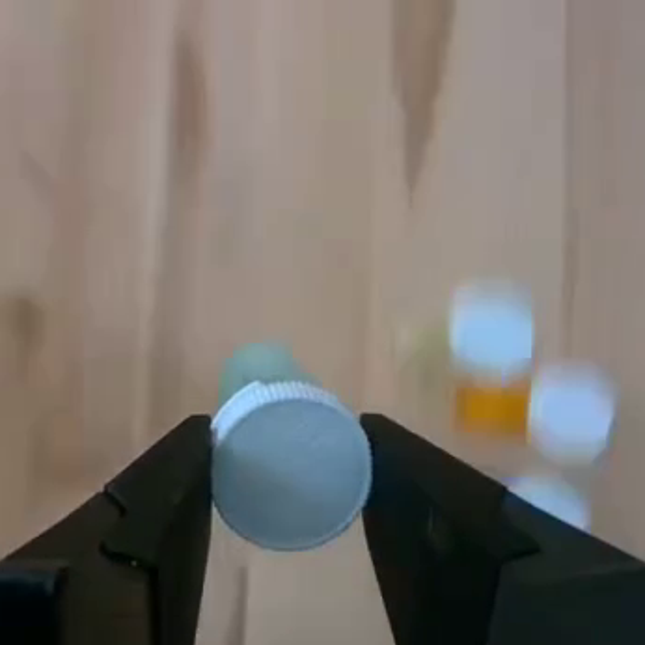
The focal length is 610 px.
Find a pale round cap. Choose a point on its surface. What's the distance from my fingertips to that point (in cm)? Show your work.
Where the fingertips would meet: pixel (292, 445), depth: about 11.0 cm
Pale round cap: pixel (288, 465), depth: about 9.4 cm
Ahead = object depth - fingertip depth = 9.4 - 11.0 = -1.6 cm
Right of the fingertips: about -0.2 cm
Down from the fingertips: about 0.0 cm
Distance = sqrt(ahead^2 + right^2 + down^2) = sqrt((-1.6)^2 + (-0.2)^2 + 0.0^2) = 1.6 cm
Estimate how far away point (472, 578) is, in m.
0.064
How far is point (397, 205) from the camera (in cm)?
27.1
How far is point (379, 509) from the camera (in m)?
0.091
